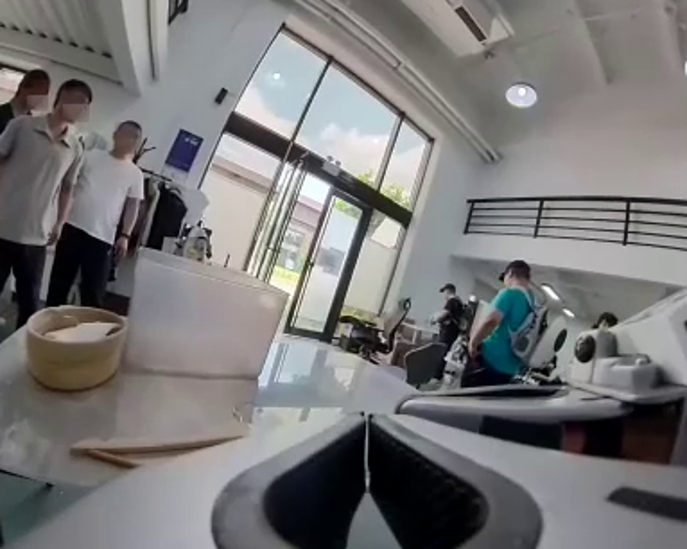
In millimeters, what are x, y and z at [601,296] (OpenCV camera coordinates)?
(5430, 458, 4294)

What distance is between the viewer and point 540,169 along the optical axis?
4.279 m

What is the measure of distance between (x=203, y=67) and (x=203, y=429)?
401.7 centimetres

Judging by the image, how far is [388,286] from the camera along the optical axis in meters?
5.059

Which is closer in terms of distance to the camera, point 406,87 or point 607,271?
point 607,271

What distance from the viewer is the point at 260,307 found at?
627 millimetres

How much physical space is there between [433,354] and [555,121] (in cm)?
547.9

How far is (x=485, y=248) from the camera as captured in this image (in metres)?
4.958

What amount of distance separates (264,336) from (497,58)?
616.9 centimetres

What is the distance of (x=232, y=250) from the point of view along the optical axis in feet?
11.659

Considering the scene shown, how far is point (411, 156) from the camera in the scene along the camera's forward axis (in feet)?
16.507

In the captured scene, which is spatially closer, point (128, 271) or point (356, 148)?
point (128, 271)

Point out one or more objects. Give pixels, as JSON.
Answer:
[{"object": "clear box", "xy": [198, 329]}]

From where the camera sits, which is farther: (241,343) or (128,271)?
(128,271)

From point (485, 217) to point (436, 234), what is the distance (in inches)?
45.05

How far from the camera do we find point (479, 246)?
5053mm

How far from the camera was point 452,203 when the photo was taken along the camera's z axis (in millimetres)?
5339

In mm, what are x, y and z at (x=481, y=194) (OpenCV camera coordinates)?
(2982, -1757, 5318)
